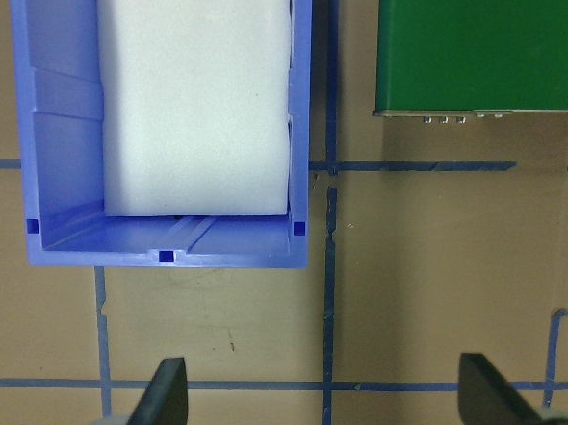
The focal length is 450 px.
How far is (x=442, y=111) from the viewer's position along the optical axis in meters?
0.363

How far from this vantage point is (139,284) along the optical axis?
468 mm

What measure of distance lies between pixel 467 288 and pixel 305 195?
245 mm

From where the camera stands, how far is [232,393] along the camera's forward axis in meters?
0.486

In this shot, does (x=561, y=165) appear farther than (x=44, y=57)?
Yes

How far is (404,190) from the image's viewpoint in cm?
44.5

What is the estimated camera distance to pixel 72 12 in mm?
355

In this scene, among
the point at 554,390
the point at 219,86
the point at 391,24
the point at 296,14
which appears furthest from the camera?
the point at 554,390

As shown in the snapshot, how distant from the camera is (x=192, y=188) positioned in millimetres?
417

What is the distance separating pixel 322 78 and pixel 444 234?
0.651 ft

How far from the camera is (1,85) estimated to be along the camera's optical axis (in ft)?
1.431

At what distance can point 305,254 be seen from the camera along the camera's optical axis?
1.054ft

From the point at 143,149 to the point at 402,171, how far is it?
0.820 ft

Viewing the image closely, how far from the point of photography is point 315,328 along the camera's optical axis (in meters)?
0.471

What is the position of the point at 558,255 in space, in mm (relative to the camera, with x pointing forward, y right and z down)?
(452, 280, 44)

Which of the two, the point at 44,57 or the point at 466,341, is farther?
the point at 466,341

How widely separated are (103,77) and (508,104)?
13.80 inches

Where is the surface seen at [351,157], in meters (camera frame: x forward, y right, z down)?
(0.440, 0.067, -0.055)

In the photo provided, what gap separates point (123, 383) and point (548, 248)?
18.44 inches

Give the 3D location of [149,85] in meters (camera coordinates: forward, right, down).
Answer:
(0.403, -0.122, -0.116)

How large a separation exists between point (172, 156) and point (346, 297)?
22.5cm

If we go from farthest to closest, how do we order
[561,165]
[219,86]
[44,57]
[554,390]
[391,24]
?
[554,390]
[561,165]
[219,86]
[391,24]
[44,57]

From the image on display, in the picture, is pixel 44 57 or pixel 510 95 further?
pixel 510 95
